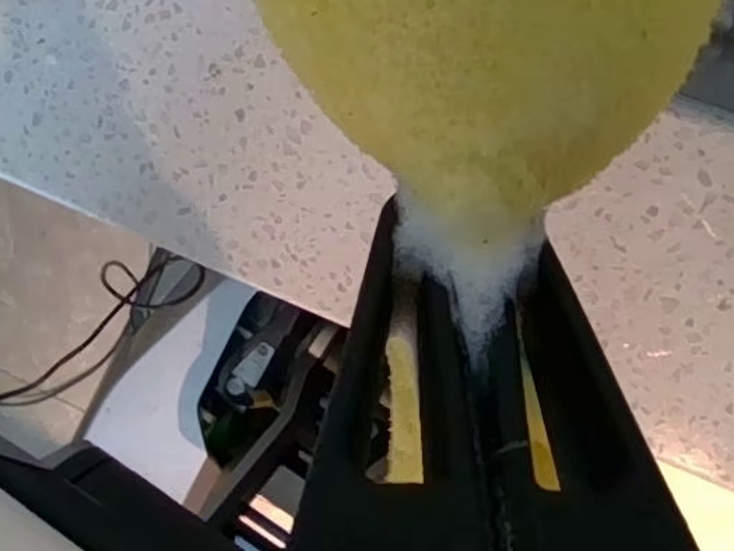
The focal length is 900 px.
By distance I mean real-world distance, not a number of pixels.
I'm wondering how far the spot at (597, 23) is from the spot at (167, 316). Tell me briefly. Best guess: 40.7 in.
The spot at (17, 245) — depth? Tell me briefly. The depth is 57.5 in.
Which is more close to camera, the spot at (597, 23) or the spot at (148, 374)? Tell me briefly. The spot at (597, 23).
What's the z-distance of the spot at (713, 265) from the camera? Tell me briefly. It's about 10.1 in away.
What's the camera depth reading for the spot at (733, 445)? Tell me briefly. Maybe 10.6 in.
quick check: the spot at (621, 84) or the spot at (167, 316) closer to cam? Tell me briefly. Closer: the spot at (621, 84)
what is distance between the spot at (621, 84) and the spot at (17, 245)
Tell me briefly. The distance is about 58.5 in.
